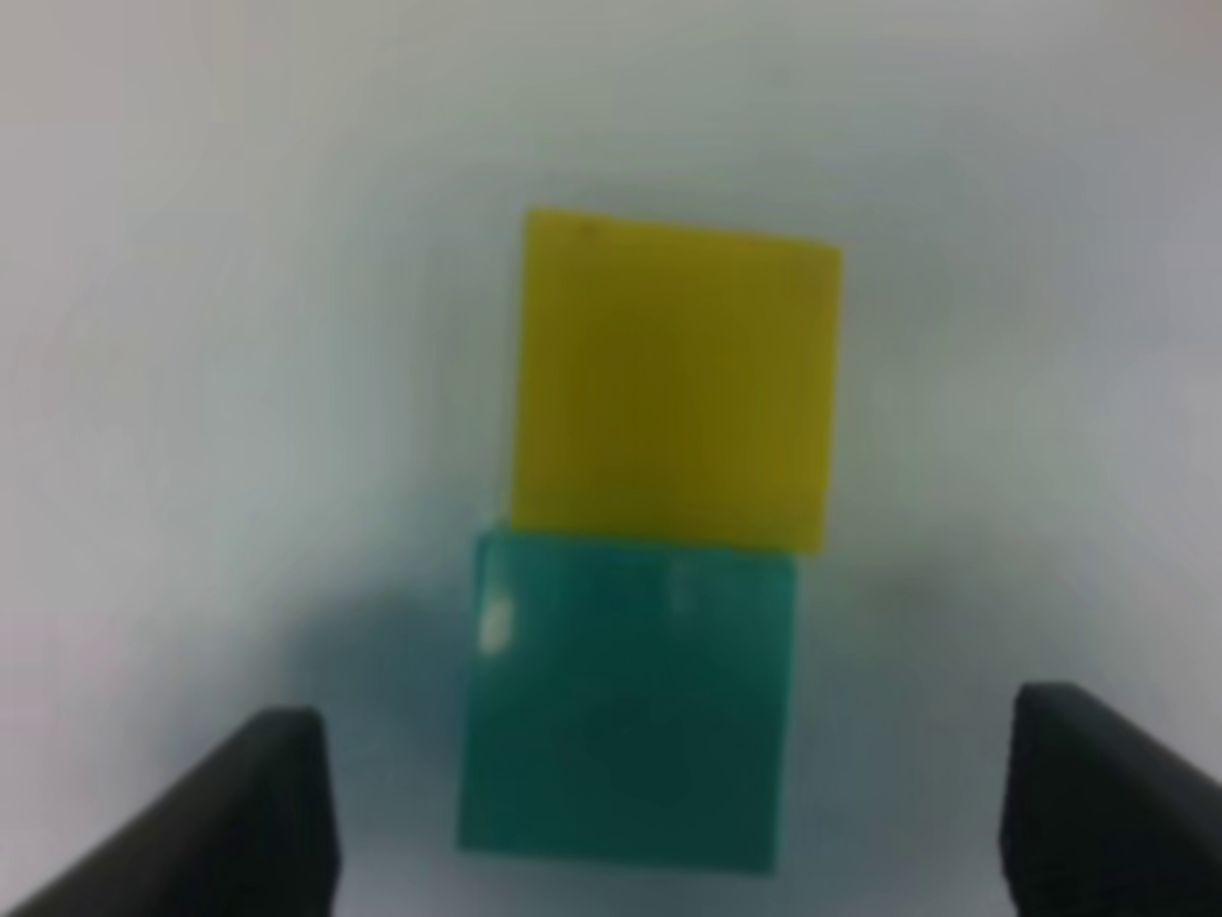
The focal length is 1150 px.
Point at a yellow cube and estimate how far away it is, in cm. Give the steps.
Location: (676, 373)
Edge pixels: (664, 540), (685, 227)
Span in pixels = sqrt((685 - 664)**2 + (540 - 227)**2) = 314 px
Physical span ~ 3.8 cm
Distance from the camera = focal length * physical span / span in pixels = 1150 * 3.8 / 314 = 13.9 cm
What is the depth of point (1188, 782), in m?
0.10
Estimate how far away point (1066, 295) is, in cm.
17.6
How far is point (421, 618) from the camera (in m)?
0.17
